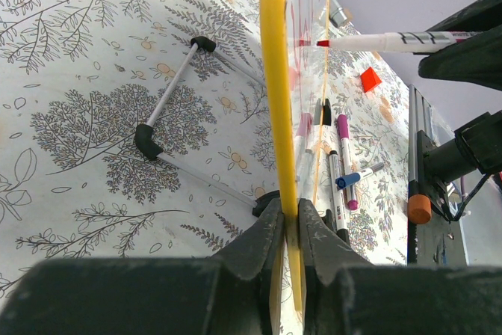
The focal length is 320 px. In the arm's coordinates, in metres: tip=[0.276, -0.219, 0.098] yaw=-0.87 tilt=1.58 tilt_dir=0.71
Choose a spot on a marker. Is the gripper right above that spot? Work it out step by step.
Marker: at (417, 42)
Going straight down, the gripper lands at: (201, 268)
Error right in the image: about 0.023 m
Error up in the image: about 0.071 m
Image right, in the arm's axes = (cos(yaw), sin(yaw)) = (cos(-0.87), sin(-0.87)) = (0.645, -0.764)
Image up, in the arm's axes = (-sin(yaw), cos(yaw)) = (0.764, 0.645)
Move = error right * image right + error up * image up = 0.023 * (0.645, -0.764) + 0.071 * (0.764, 0.645) = (0.069, 0.028) m
New position = tip + move = (0.276, -0.219) + (0.069, 0.028) = (0.345, -0.191) m
Distance to move = sqrt(0.069^2 + 0.028^2) = 0.074 m
Lined up (within 0.02 m)? 0.074 >= 0.02, so no
